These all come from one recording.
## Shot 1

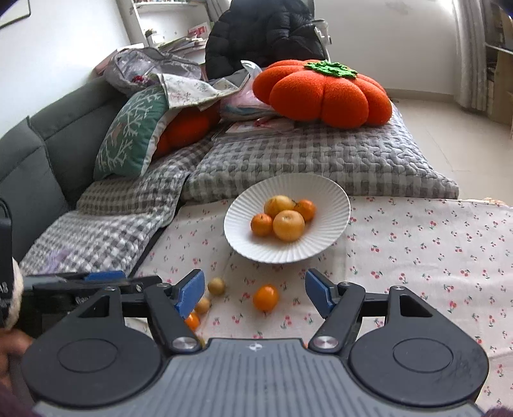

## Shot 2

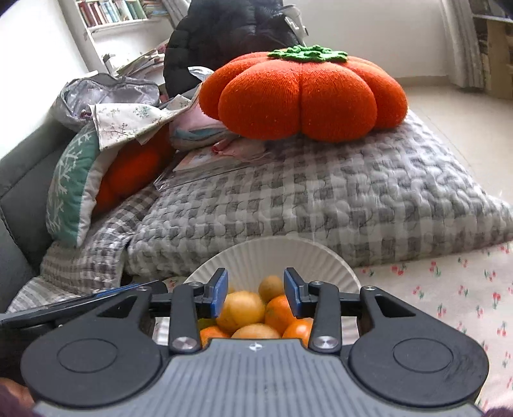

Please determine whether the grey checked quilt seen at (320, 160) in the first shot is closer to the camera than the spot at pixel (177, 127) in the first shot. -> yes
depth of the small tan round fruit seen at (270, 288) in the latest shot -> 22.8 centimetres
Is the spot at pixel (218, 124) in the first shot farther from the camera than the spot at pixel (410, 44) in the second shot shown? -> no
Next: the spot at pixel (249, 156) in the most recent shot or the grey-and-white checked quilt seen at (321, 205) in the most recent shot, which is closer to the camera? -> the grey-and-white checked quilt seen at (321, 205) in the most recent shot
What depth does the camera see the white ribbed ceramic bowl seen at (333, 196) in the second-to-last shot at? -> 39.2 centimetres
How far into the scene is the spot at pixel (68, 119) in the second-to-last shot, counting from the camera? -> 69.7 centimetres
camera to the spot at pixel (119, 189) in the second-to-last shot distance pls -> 63.0 centimetres
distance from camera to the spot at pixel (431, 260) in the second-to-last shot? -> 28.6 centimetres
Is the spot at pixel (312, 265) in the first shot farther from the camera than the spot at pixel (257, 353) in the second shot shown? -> yes
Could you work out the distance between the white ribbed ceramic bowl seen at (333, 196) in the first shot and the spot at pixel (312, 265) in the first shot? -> 12.7 centimetres
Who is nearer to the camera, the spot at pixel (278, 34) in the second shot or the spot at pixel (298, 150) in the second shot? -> the spot at pixel (298, 150) in the second shot
